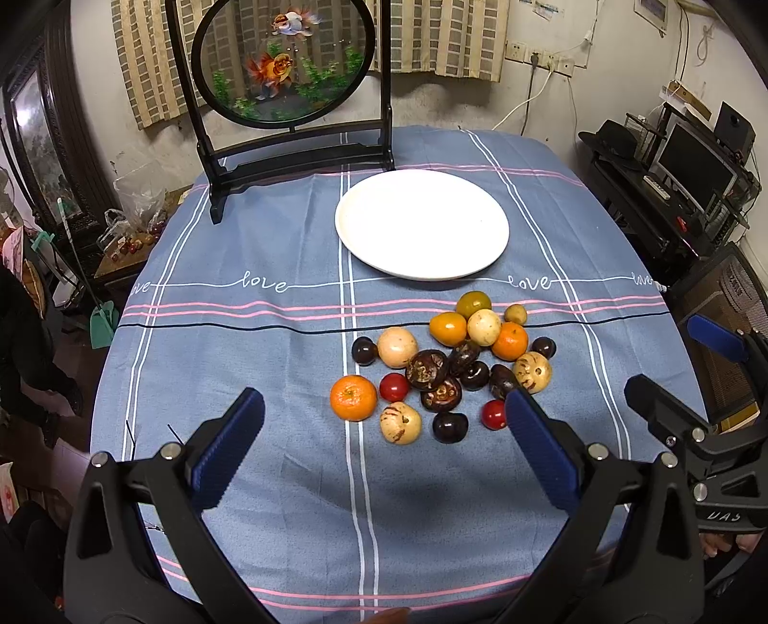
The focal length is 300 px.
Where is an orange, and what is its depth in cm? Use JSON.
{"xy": [353, 395], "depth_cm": 26.5}
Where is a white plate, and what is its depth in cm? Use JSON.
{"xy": [414, 224], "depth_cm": 44.3}
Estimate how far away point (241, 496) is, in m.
0.226
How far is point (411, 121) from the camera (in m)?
1.046
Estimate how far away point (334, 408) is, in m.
0.268
